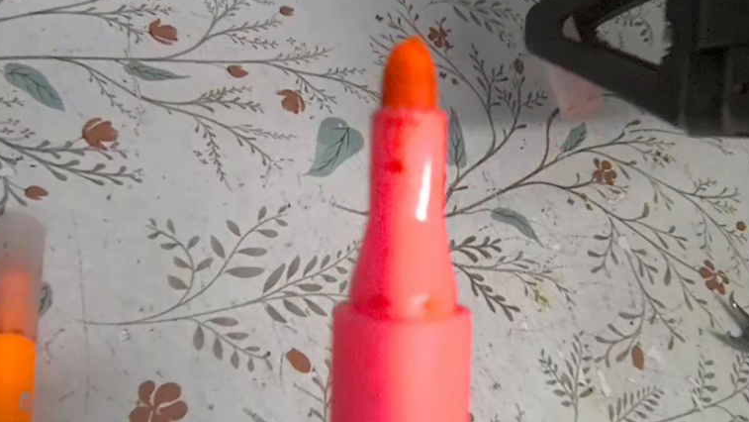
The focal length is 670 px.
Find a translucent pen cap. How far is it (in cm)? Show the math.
Position in the image: (17, 234)
Endpoints: (5, 332), (15, 212)
Apparent size = √((15 − 5)² + (332 − 212)²) = 120 px
True size ≈ 3.6 cm
Distance = focal length × true size / apparent size = 670 × 3.6 / 120 = 20.1 cm
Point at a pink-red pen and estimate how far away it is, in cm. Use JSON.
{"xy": [399, 329], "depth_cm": 6.9}
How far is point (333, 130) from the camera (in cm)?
27.8
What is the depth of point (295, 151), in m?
0.27
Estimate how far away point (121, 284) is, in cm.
21.3
